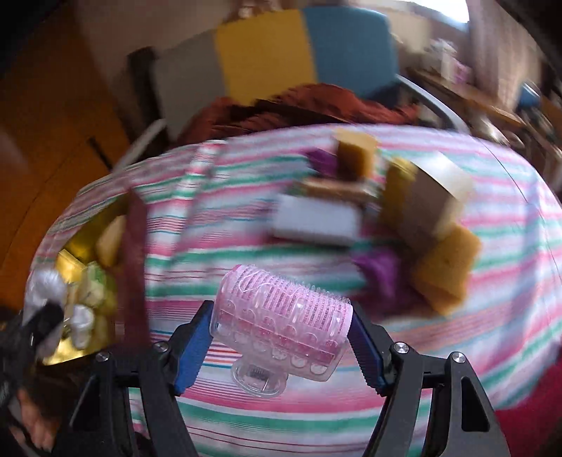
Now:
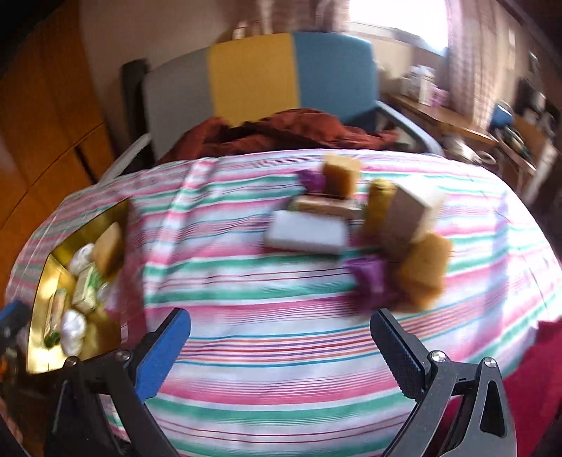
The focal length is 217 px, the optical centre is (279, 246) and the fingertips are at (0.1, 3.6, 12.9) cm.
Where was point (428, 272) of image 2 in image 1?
[450, 271]
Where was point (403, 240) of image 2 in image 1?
[423, 231]
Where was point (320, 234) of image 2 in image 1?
[329, 222]
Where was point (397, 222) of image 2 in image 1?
[417, 210]
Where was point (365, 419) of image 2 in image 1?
[356, 436]
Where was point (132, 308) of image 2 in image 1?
[133, 302]
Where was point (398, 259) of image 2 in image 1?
[416, 254]
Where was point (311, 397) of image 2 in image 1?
[302, 407]
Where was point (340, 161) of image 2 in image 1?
[353, 138]
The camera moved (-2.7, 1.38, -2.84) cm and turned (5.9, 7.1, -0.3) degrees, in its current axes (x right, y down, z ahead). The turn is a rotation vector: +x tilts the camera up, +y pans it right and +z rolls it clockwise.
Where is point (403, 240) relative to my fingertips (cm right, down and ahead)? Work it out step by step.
Match in image 1: (423, 231)
Lens distortion: too large to triangulate
Depth by eye ≈ 22.9 cm
Right of the camera ≈ 14.7 cm
Down from the camera ≈ -0.8 cm
Offset = (right, down, depth) - fingertips = (14.7, -0.8, 22.9) - (0.1, 3.6, 12.9) = (14.6, -4.4, 10.0) cm
If I closed now, would that point be between the fingertips? no
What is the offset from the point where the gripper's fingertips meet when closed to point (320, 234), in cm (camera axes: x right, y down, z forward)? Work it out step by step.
Match in image 1: (329, 222)
Lens distortion: small
With the camera's turn undone = (329, 222) rotated by (-5.9, -7.1, 0.3) degrees = (301, 245)
Parallax in x = 301 - 320 = -19 px
Pixels from centre = 301 - 279 = 22 px
Depth = (focal length × move right - pixels from centre × move ahead) / parallax = (217 × (-2.7) - 22 × (-2.84)) / (-19) = (-585.9 - (-62.48)) / (-19) = -523.42 / (-19) = 27.5 cm
Right of the camera = (x - centre x) × depth / focal length = (320 - 279) × 27.5 / 217 = 5.2 cm
Down from the camera = (y - centre y) × depth / focal length = (234 - 246) × 27.5 / 217 = -1.5 cm
Offset = (right, down, depth) - fingertips = (5.2, -1.5, 27.5) - (0.1, 3.6, 12.9) = (5.1, -5.1, 14.6) cm
If I closed now, would that point be between the fingertips? no
